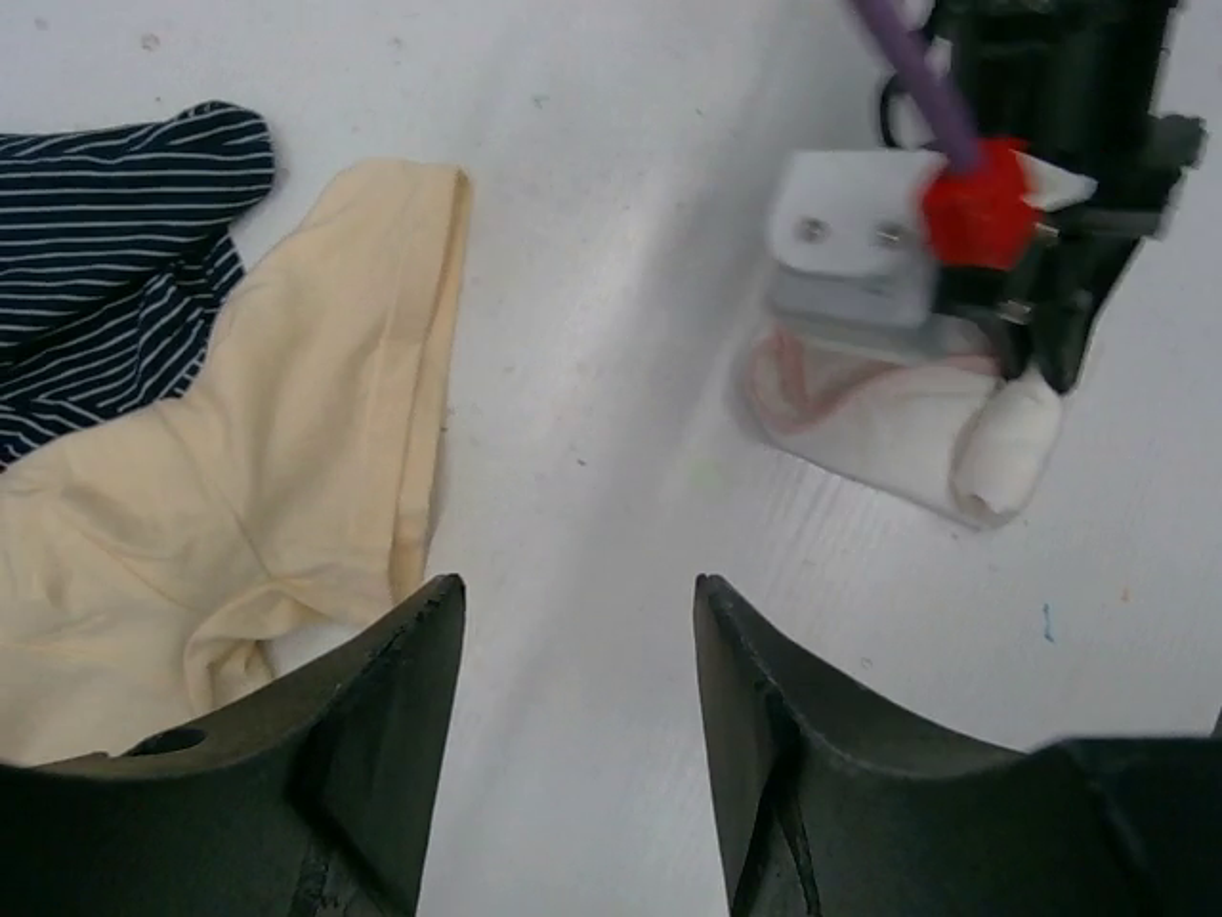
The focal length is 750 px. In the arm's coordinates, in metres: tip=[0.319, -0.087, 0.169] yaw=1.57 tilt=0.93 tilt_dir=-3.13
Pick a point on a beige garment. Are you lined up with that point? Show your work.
Beige garment: pixel (249, 511)
Spot straight below the gripper: (603, 560)
Gap right in the picture ≈ -0.128 m
Gap up in the picture ≈ 0.018 m
Picture right, in the arm's axes = (cos(yaw), sin(yaw)) = (cos(1.57), sin(1.57)) = (0.001, 1.000)
Picture up, in the arm's axes = (-sin(yaw), cos(yaw)) = (-1.000, 0.001)
Move = gap right × picture right + gap up × picture up = -0.128 × (0.001, 1.000) + 0.018 × (-1.000, 0.001) = (-0.018, -0.128) m
Goal = tip + move = (0.319, -0.087) + (-0.018, -0.128) = (0.301, -0.215) m
Distance to move = √((-0.018)² + (-0.128)²) = 0.129 m
Lined up (within 0.02 m)? 0.129 ≥ 0.02, so no
